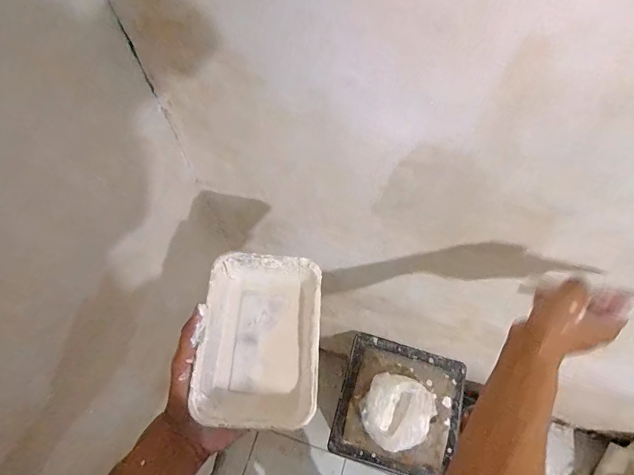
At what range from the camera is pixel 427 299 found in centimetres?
82.2

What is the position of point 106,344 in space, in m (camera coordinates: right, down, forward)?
(-0.291, 0.148, 0.529)

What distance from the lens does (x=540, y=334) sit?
0.39 meters

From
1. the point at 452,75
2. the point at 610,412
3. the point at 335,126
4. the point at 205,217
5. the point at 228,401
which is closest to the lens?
the point at 452,75

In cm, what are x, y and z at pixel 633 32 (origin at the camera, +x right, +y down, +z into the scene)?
(22.4, -14.5, 27.1)

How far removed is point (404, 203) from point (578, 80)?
23.5 cm

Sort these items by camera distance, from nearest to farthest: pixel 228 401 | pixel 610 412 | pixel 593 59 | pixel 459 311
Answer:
pixel 593 59 → pixel 228 401 → pixel 459 311 → pixel 610 412

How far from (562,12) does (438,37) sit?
0.283 ft

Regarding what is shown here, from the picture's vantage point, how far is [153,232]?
0.56m

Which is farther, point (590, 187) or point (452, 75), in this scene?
point (590, 187)

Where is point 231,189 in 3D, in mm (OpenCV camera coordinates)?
(-142, -80, 635)

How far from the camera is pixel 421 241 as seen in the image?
0.59 m

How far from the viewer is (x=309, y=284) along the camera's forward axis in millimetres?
425

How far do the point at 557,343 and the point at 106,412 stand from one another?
1.982 feet

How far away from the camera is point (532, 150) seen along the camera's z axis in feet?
1.25

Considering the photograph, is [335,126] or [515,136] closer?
[515,136]

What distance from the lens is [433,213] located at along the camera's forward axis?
0.51m

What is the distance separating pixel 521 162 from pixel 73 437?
650mm

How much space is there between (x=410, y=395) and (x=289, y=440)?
53.3cm

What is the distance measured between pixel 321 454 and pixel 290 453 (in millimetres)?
96

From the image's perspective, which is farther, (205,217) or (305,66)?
(205,217)

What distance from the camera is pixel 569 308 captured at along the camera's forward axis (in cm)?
39.2

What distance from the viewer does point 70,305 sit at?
442mm
